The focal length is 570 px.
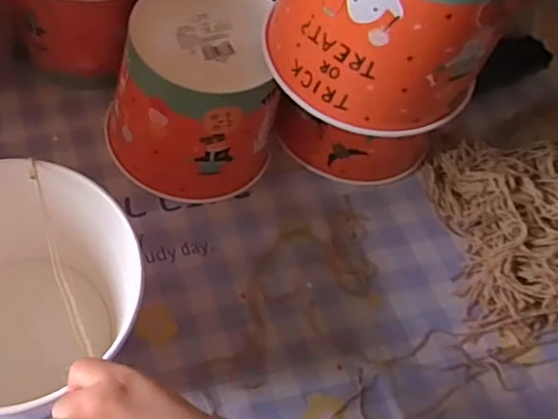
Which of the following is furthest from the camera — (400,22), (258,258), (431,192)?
(431,192)

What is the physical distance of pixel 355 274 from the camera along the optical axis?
545 mm

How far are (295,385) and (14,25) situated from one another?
1.306 ft

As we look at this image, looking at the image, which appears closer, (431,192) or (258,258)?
(258,258)

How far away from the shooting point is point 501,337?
0.559 metres

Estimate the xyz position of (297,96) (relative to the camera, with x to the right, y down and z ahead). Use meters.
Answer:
(0.009, -0.084, 0.441)

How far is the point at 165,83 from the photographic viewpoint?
0.432 metres

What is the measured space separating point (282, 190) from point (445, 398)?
0.726 feet

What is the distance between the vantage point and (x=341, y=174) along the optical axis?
1.918 feet

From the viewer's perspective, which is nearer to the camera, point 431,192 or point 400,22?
point 400,22

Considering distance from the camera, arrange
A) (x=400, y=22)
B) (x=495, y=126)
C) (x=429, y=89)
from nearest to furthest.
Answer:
(x=400, y=22) → (x=429, y=89) → (x=495, y=126)

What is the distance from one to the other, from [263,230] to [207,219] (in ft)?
0.170

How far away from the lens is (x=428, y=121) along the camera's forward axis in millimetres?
452

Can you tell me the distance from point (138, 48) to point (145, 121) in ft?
0.201

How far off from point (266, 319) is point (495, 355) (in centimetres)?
19.5

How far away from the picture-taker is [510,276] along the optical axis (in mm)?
555

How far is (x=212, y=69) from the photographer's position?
1.482ft

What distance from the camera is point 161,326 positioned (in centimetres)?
47.3

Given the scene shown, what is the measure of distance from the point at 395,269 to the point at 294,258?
95mm

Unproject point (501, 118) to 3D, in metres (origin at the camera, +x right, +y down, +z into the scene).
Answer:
(0.224, -0.098, 0.689)

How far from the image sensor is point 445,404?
1.669 ft

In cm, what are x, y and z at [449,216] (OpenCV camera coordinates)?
(15.1, 0.5, 60.2)

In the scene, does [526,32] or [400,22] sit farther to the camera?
[526,32]
